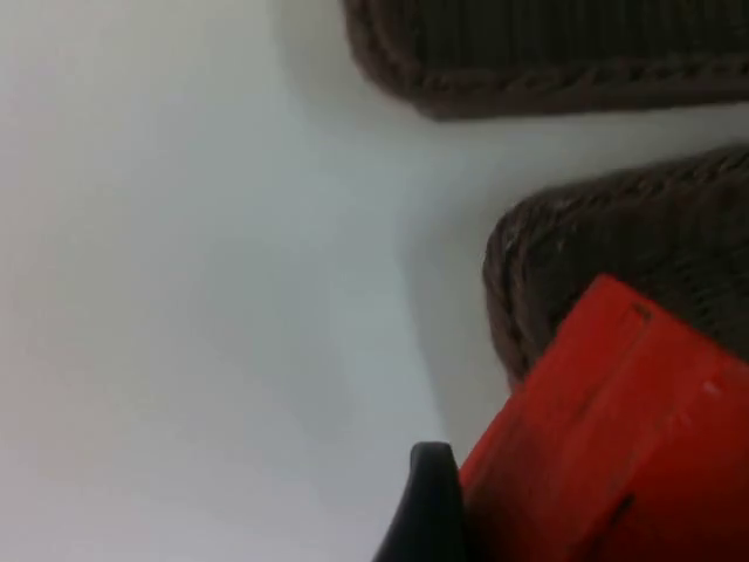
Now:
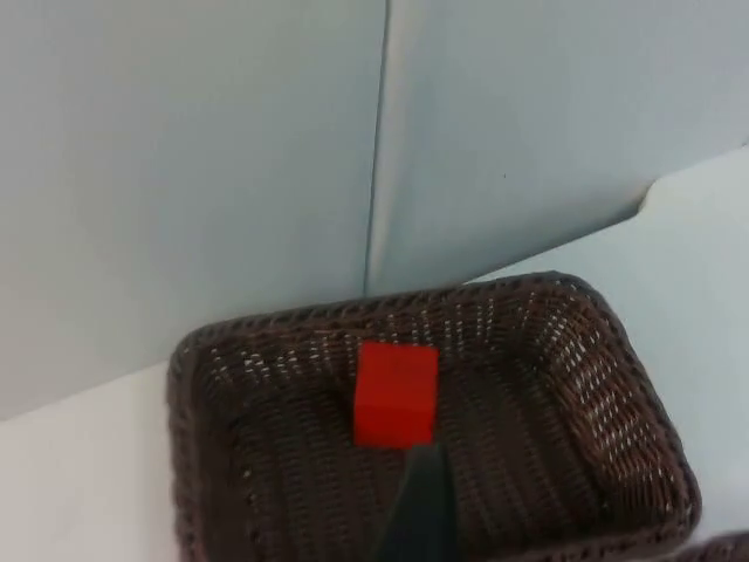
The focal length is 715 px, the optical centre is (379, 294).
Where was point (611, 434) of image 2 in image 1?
out of view
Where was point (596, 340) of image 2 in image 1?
out of view
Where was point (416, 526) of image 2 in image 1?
on the gripper
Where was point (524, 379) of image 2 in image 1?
out of view
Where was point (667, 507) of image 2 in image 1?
out of view
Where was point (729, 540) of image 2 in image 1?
out of view
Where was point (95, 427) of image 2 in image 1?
out of view
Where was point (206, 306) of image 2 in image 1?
out of view
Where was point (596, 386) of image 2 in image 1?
out of view
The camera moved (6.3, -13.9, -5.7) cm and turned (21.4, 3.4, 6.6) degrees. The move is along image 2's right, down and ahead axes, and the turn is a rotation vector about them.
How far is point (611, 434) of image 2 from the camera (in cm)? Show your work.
In image 1: out of view, so can't triangulate
Estimated depth ≈ 46.7 cm
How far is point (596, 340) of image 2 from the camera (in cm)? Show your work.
In image 1: out of view, so can't triangulate
Estimated depth ≈ 48.2 cm
